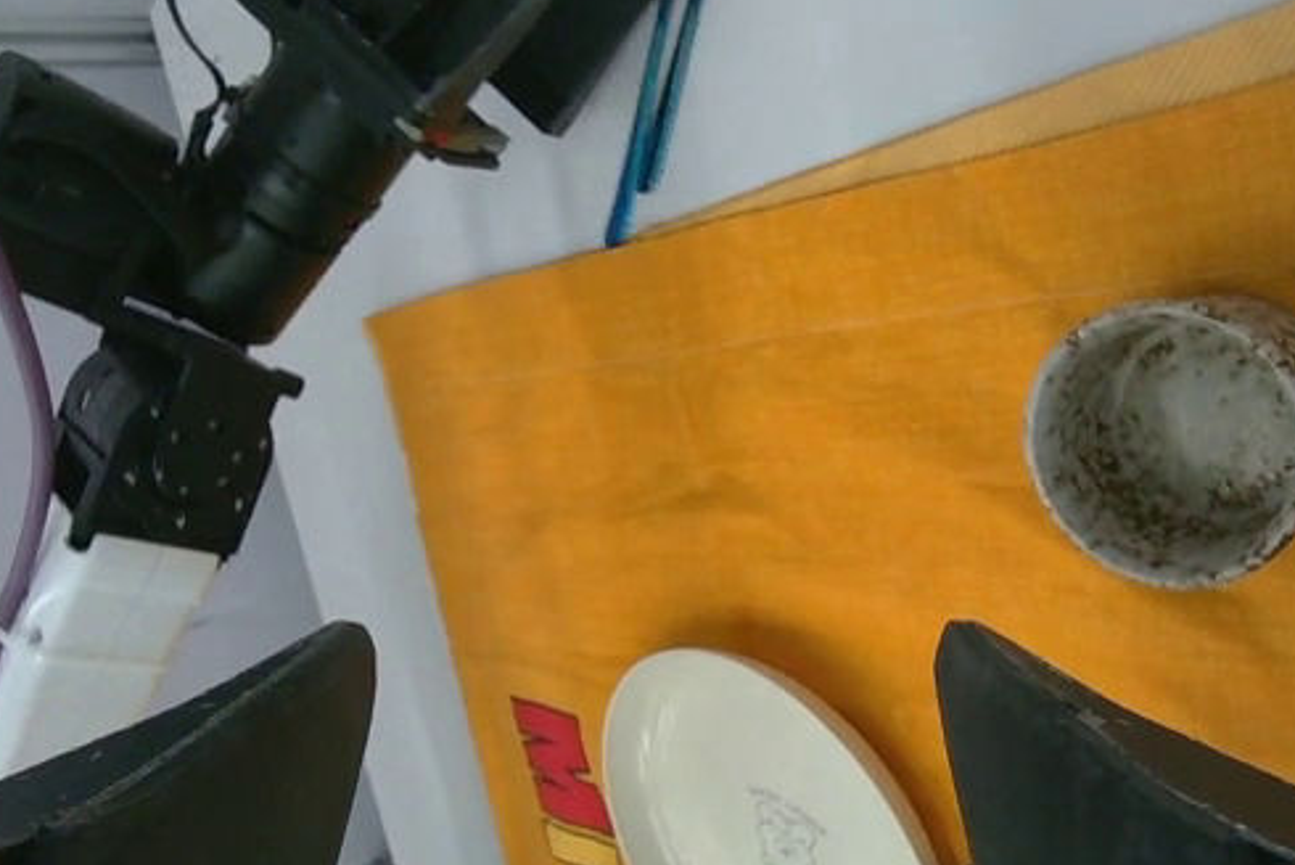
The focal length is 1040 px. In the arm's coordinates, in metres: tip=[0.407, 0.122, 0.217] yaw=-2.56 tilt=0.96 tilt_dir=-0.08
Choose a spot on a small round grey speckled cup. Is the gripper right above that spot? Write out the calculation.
Small round grey speckled cup: at (1187, 421)
Spot straight below the gripper: (1206, 411)
Gap right in the image ≈ -0.004 m
Gap up in the image ≈ -0.004 m
Image right, in the arm's axes = (cos(yaw), sin(yaw)) = (cos(-2.56), sin(-2.56)) = (-0.836, -0.549)
Image up, in the arm's axes = (-sin(yaw), cos(yaw)) = (0.549, -0.836)
Move = gap right × image right + gap up × image up = -0.004 × (-0.836, -0.549) + (-0.004) × (0.549, -0.836) = (0.001, 0.006) m
Target = tip + move = (0.407, 0.122) + (0.001, 0.006) = (0.408, 0.128) m
Length of the move = √(0.001² + 0.006²) = 0.006 m
Lined up (within 0.02 m)? 0.006 < 0.02, so yes
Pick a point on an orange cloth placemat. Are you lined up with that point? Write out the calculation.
Orange cloth placemat: at (736, 435)
Spot straight below the gripper: (1206, 411)
Gap right in the image ≈ -0.176 m
Gap up in the image ≈ -0.048 m
Image right, in the arm's axes = (cos(yaw), sin(yaw)) = (cos(-2.56), sin(-2.56)) = (-0.836, -0.549)
Image up, in the arm's axes = (-sin(yaw), cos(yaw)) = (0.549, -0.836)
Move = gap right × image right + gap up × image up = -0.176 × (-0.836, -0.549) + (-0.048) × (0.549, -0.836) = (0.121, 0.137) m
Target = tip + move = (0.407, 0.122) + (0.121, 0.137) = (0.528, 0.259) m
Length of the move = √(0.121² + 0.137²) = 0.183 m
Lined up (within 0.02 m)? 0.183 ≥ 0.02, so no
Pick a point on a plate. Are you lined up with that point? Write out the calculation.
Plate: at (775, 850)
Spot straight below the gripper: (1206, 411)
Gap right in the image ≈ -0.150 m
Gap up in the image ≈ -0.238 m
Image right, in the arm's axes = (cos(yaw), sin(yaw)) = (cos(-2.56), sin(-2.56)) = (-0.836, -0.549)
Image up, in the arm's axes = (-sin(yaw), cos(yaw)) = (0.549, -0.836)
Move = gap right × image right + gap up × image up = -0.150 × (-0.836, -0.549) + (-0.238) × (0.549, -0.836) = (-0.005, 0.281) m
Target = tip + move = (0.407, 0.122) + (-0.005, 0.281) = (0.402, 0.403) m
Length of the move = √((-0.005)² + 0.281²) = 0.281 m
Lined up (within 0.02 m)? 0.281 ≥ 0.02, so no
